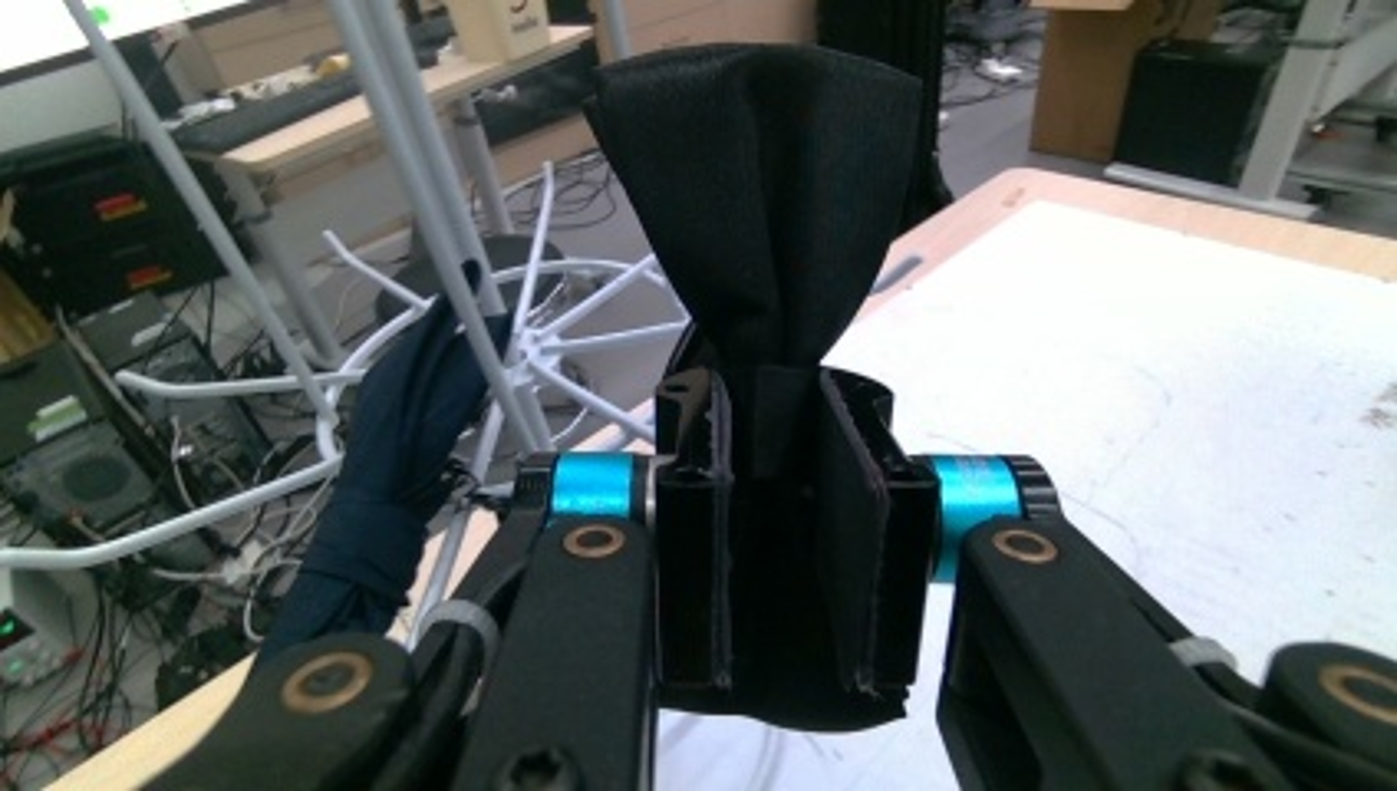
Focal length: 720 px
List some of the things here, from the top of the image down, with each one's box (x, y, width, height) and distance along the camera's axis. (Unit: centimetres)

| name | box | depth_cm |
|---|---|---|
| cardboard box | [1031, 0, 188, 161] | 196.5 |
| black computer case | [1114, 40, 168, 145] | 182.1 |
| black computer case | [0, 135, 224, 181] | 205.2 |
| wooden desk | [56, 171, 1341, 617] | 30.4 |
| cardboard box | [0, 270, 56, 93] | 183.7 |
| dark blue folded umbrella | [257, 300, 231, 366] | 12.2 |

